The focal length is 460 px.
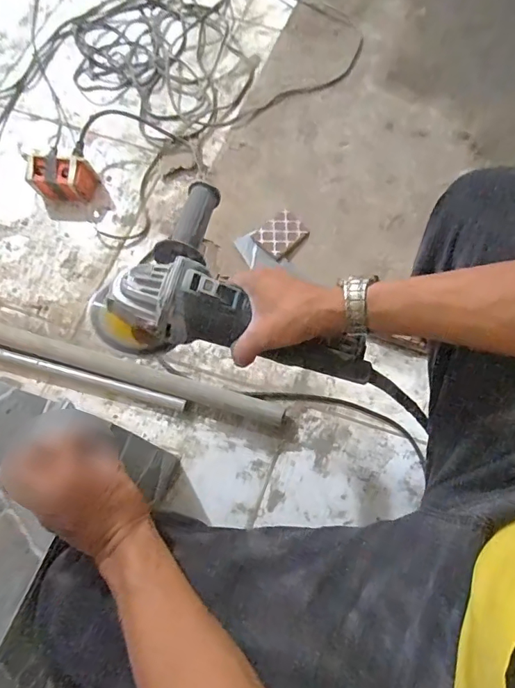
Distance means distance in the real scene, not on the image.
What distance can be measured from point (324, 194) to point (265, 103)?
25.7 centimetres

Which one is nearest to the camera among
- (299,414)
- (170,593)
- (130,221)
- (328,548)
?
(170,593)

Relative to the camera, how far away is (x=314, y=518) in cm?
67.7

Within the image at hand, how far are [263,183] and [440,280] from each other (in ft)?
1.90

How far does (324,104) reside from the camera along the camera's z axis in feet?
3.20

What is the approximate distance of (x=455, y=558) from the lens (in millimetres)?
353

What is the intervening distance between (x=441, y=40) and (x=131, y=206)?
29.28 inches

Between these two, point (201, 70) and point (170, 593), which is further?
point (201, 70)

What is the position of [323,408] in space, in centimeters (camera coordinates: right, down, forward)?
(11.8, 11.4, 76.5)

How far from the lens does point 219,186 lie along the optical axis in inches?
36.01

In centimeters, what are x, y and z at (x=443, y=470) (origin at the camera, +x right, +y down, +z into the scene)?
(19.4, 13.2, 44.1)

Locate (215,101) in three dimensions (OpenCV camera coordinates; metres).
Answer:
(-0.075, -0.489, 1.037)

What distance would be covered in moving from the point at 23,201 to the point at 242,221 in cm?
42.0

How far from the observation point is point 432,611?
1.140 ft

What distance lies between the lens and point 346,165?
915 mm

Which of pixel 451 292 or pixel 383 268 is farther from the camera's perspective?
pixel 383 268

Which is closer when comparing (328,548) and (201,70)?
(328,548)

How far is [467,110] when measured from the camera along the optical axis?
3.139ft

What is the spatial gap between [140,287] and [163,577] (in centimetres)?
26.9

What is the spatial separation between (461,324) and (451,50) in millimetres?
903

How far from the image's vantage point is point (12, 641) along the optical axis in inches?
17.04

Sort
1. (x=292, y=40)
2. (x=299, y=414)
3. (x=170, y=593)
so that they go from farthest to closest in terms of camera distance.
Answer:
(x=292, y=40) → (x=299, y=414) → (x=170, y=593)

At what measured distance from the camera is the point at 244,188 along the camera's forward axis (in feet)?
2.98
